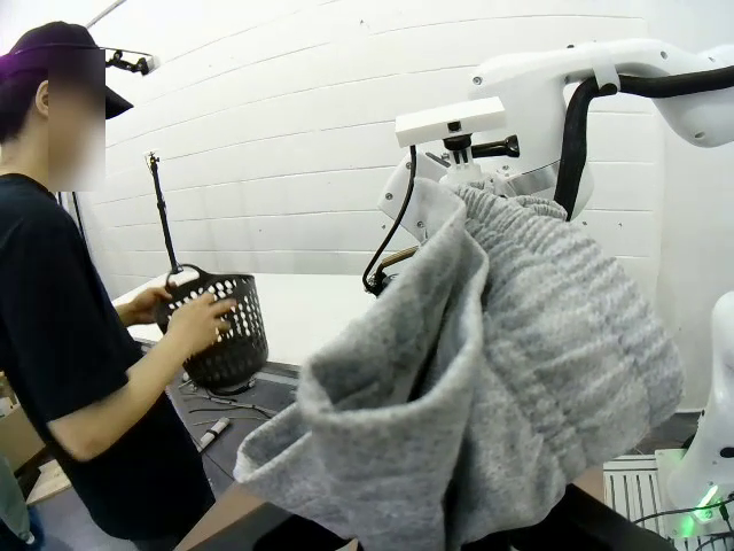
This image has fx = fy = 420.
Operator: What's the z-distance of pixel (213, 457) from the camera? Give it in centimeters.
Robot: 184.8 cm
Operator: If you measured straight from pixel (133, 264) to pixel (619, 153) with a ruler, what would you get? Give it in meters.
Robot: 3.017 m
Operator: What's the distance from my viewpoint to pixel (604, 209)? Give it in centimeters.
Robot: 151.4 cm
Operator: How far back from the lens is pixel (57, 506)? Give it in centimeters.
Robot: 141.6 cm
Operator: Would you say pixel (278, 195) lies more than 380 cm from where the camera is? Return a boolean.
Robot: false
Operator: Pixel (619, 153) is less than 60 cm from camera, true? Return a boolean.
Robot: false
